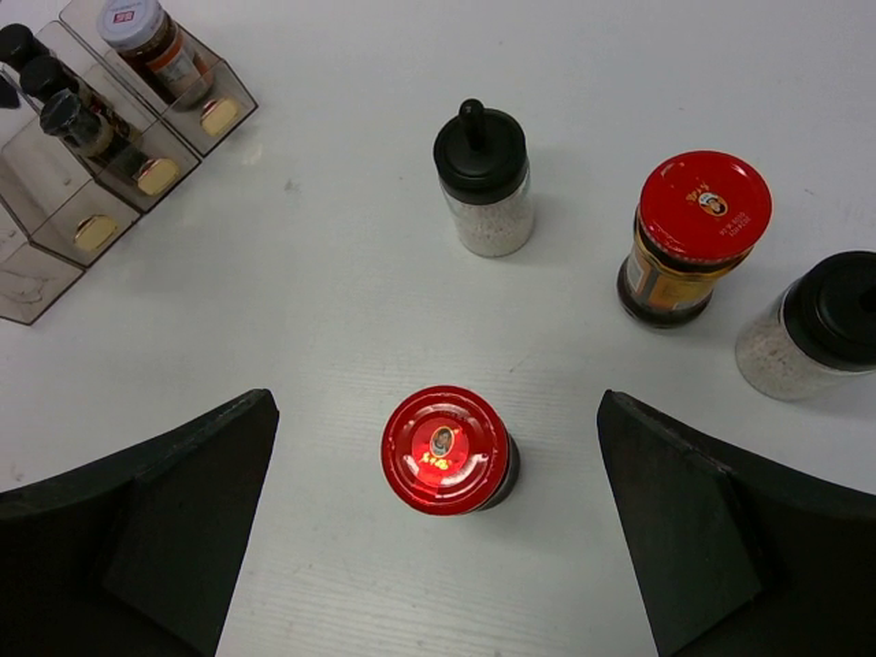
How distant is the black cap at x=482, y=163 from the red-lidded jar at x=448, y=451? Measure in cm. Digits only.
18.5
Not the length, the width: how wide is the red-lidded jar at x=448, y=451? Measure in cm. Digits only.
6.5
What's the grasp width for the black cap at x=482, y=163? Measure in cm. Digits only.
6.3
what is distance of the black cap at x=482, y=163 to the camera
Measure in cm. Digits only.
34.6
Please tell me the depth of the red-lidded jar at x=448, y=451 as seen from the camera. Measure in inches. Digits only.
10.7
